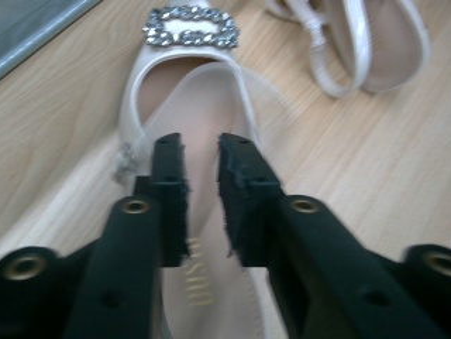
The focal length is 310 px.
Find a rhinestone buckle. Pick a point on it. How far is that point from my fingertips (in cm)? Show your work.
Where the fingertips would meet: pixel (194, 156), depth ≈ 10.8 cm
Rhinestone buckle: pixel (223, 38), depth ≈ 18.2 cm
Ahead = object depth - fingertip depth = 18.2 - 10.8 = 7.4 cm
Right of the fingertips ≈ 2.1 cm
Down from the fingertips ≈ -7.3 cm
Distance = √(ahead² + right² + down²) = √(7.4² + 2.1² + (-7.3)²) = 10.6 cm
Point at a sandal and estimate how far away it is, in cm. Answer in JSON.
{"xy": [381, 38], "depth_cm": 21.0}
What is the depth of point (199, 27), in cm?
18.5
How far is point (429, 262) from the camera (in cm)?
6.1
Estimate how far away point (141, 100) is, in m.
0.188
